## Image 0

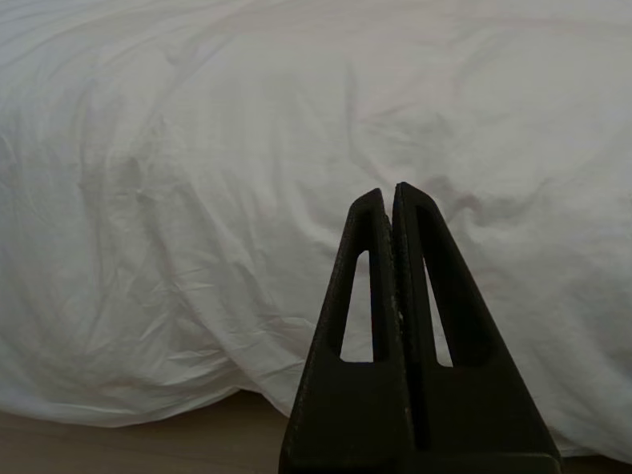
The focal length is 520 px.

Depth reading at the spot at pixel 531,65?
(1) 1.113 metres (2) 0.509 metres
(2)
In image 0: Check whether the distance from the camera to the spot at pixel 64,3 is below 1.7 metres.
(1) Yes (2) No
(1)
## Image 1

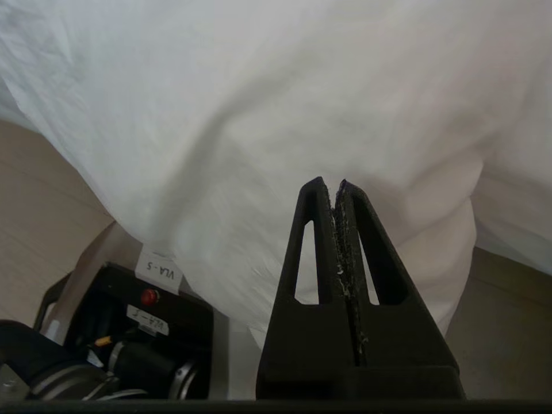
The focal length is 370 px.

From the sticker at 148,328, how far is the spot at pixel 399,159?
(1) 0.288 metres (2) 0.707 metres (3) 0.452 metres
(2)
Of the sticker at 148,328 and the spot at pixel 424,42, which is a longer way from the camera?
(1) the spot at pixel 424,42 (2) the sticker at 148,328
(2)
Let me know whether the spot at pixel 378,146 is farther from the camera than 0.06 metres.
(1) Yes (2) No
(1)
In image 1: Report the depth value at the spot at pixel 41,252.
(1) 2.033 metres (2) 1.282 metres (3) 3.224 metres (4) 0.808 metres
(2)
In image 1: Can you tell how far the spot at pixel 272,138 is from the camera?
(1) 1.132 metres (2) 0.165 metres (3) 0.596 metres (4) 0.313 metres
(2)
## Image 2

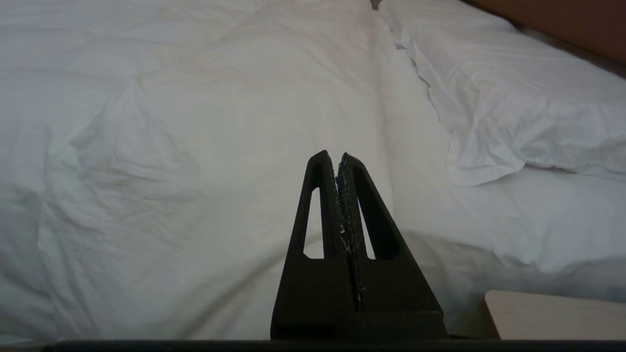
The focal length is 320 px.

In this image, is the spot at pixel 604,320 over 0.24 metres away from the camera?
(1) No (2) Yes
(2)
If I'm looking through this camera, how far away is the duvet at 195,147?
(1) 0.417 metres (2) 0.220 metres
(1)
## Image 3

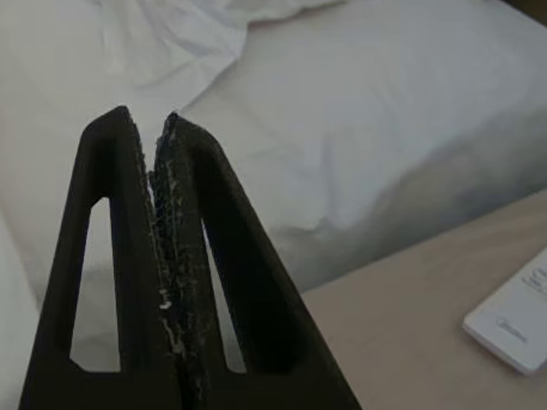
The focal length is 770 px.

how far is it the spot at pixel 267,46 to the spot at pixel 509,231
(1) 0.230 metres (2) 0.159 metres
(1)
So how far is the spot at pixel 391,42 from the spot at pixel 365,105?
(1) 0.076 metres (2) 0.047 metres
(1)
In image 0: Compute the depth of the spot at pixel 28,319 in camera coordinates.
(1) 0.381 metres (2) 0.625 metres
(2)
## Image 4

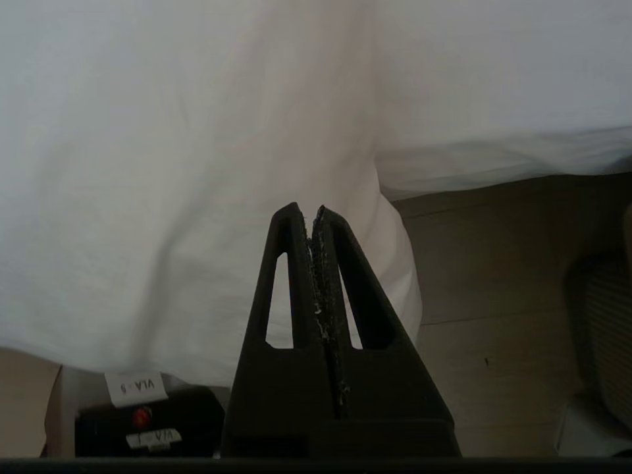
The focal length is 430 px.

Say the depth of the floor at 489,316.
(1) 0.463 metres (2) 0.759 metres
(2)
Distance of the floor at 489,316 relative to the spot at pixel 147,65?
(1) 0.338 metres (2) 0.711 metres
(2)
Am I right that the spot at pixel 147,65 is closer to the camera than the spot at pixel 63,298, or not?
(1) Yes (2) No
(1)
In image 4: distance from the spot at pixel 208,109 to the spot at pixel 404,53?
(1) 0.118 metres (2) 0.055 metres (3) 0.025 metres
(1)
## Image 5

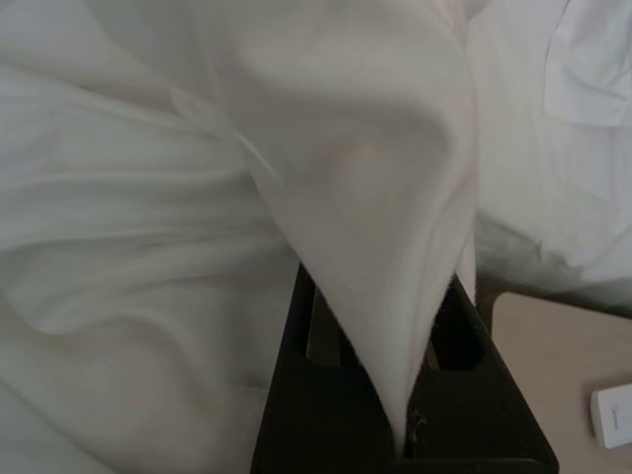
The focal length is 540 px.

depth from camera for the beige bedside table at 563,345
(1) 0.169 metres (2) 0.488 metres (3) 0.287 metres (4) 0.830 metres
(2)
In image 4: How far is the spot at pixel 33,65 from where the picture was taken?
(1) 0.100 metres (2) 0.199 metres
(2)
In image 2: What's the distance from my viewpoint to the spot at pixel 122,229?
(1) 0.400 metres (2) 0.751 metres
(1)
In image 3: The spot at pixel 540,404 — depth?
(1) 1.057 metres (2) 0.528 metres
(2)
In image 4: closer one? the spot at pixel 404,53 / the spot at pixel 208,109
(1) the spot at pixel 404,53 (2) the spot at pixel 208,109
(2)
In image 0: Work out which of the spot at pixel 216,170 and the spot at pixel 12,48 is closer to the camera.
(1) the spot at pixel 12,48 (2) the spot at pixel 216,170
(2)
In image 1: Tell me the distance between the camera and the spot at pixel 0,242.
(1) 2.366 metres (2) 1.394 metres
(2)
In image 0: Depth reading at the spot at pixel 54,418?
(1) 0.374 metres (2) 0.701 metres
(2)
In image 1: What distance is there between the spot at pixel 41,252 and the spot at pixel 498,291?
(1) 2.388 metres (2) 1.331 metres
(2)
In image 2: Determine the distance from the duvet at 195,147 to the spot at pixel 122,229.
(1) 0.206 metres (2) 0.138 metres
(2)
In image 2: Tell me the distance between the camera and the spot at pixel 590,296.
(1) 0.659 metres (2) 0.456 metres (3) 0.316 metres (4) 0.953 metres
(2)
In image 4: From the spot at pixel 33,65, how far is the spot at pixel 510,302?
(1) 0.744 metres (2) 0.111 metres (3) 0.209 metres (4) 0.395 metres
(1)
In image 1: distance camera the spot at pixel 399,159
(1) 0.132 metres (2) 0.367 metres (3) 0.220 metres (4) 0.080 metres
(1)
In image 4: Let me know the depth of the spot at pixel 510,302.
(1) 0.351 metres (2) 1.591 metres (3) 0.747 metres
(3)
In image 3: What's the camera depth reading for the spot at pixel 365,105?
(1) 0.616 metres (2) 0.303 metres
(1)
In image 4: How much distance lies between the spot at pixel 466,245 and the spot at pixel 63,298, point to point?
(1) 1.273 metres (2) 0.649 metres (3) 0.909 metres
(2)
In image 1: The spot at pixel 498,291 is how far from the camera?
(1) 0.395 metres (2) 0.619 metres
(2)
